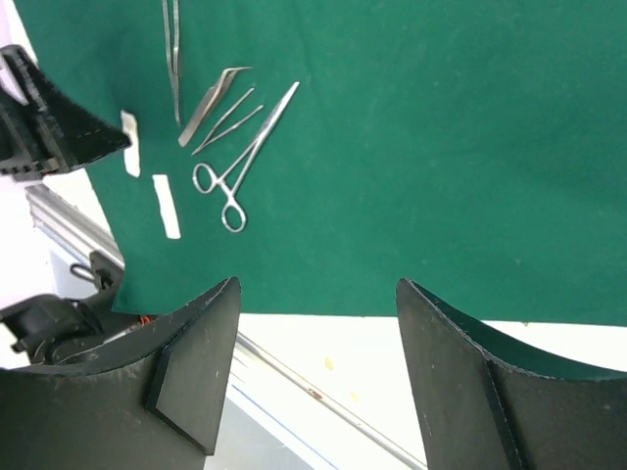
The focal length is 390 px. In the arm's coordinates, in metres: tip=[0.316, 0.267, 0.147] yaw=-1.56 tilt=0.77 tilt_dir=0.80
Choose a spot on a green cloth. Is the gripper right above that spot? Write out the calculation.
Green cloth: at (445, 151)
Where the gripper would land: (433, 208)
Error right in the picture ≈ 0.004 m
Error up in the picture ≈ 0.038 m
Picture right, in the arm's axes = (cos(yaw), sin(yaw)) = (cos(-1.56), sin(-1.56)) = (0.011, -1.000)
Picture up, in the arm's axes = (-sin(yaw), cos(yaw)) = (1.000, 0.011)
Move = error right × picture right + error up × picture up = 0.004 × (0.011, -1.000) + 0.038 × (1.000, 0.011) = (0.038, -0.004) m
Goal = tip + move = (0.316, 0.267) + (0.038, -0.004) = (0.354, 0.263) m
Distance to move = √(0.038² + (-0.004)²) = 0.038 m
Lined up (within 0.02 m)? 0.038 ≥ 0.02, so no
